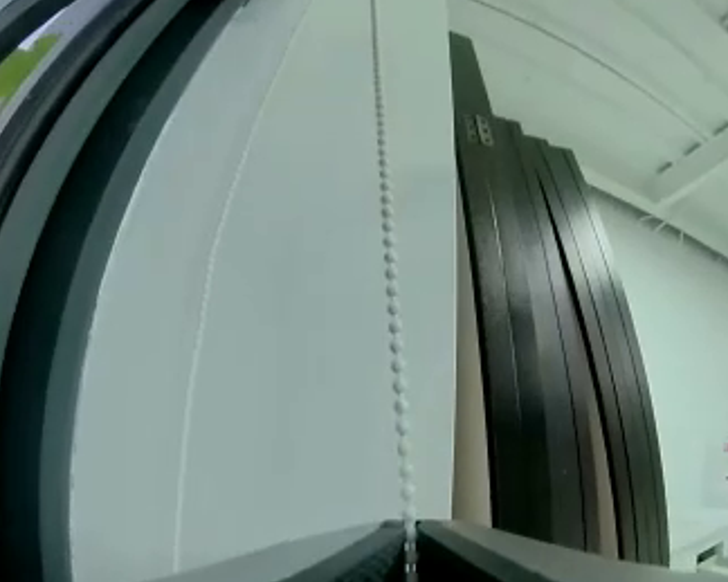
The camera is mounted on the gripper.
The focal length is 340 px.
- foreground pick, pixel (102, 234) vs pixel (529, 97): pixel (102, 234)
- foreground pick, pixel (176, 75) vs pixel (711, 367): pixel (176, 75)
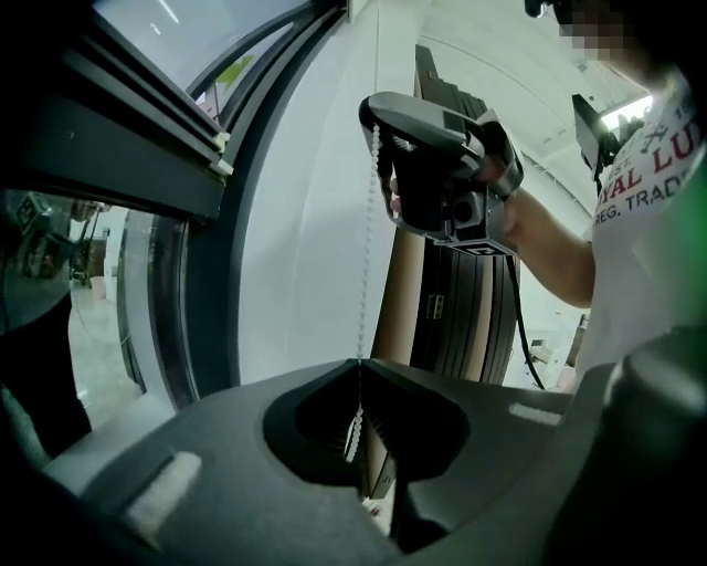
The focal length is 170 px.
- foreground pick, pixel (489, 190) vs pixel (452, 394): pixel (452, 394)
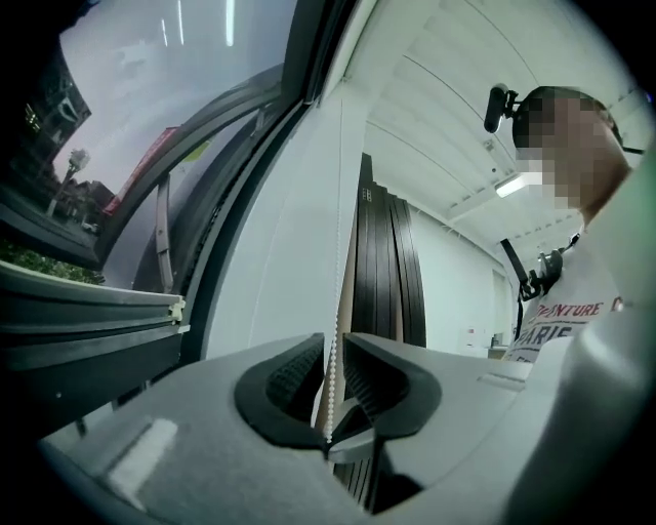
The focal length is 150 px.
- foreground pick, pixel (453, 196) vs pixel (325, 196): pixel (325, 196)
